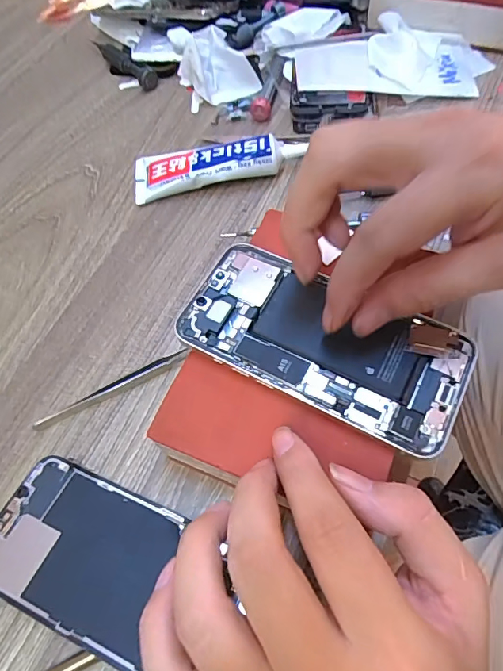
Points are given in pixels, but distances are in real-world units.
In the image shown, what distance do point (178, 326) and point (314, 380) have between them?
3.06 inches

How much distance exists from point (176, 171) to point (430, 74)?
0.239m

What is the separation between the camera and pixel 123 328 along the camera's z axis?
0.987 ft

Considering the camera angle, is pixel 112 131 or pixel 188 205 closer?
pixel 188 205

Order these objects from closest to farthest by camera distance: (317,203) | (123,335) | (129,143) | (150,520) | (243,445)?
1. (317,203)
2. (243,445)
3. (150,520)
4. (123,335)
5. (129,143)

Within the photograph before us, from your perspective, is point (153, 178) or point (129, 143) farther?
point (129, 143)

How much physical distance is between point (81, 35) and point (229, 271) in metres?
0.393

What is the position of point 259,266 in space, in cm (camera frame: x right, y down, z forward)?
(0.5, -4.0, 25.8)

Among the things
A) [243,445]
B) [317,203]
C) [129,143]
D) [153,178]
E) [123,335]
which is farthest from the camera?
[129,143]

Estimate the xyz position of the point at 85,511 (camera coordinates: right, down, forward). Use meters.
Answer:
(-0.089, 0.095, 0.245)

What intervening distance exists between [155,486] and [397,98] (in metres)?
0.356

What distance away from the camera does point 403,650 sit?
0.136m

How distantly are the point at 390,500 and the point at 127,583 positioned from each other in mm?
138

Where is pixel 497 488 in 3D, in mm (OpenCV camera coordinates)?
(249, 155, 454)

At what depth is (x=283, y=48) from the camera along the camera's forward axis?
0.409m

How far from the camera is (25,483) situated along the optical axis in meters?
0.254

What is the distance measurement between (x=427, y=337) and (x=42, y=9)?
57.1 centimetres

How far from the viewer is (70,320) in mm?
308

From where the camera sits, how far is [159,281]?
318mm

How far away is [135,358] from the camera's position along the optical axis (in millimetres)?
291

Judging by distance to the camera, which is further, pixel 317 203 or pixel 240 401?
pixel 240 401

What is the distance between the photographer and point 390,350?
0.228m

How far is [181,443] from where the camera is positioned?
0.223 meters
